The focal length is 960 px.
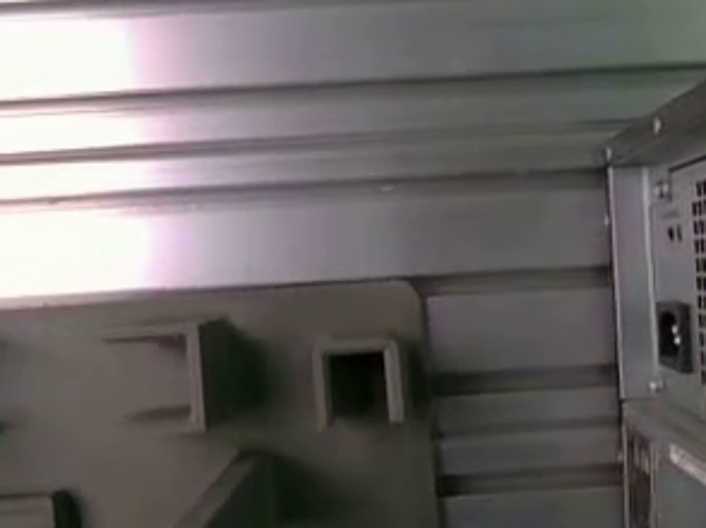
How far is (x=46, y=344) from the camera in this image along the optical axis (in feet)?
1.249

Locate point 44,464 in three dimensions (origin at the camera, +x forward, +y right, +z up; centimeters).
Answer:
(38.0, -11.9, -7.8)

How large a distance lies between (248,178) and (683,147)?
0.173 m

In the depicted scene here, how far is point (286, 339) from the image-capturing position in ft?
1.234

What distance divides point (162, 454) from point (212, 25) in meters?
0.171

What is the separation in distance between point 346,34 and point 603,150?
0.112 meters

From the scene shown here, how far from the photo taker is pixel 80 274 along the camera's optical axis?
0.387 meters

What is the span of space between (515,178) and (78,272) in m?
0.178

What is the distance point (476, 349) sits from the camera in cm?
37.8

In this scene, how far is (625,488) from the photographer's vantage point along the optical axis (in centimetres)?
36.6

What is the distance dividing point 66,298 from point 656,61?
25.5 cm

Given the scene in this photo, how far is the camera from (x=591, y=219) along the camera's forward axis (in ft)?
1.232

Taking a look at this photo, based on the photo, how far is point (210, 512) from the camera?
0.915ft

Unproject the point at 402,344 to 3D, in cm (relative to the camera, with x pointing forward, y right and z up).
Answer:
(37.5, 2.0, -3.1)

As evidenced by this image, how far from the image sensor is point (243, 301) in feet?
1.243

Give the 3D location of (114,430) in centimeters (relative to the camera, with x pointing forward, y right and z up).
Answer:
(37.8, -9.2, -6.5)

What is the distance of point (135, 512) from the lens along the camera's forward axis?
1.240 ft

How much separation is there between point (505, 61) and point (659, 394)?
143mm
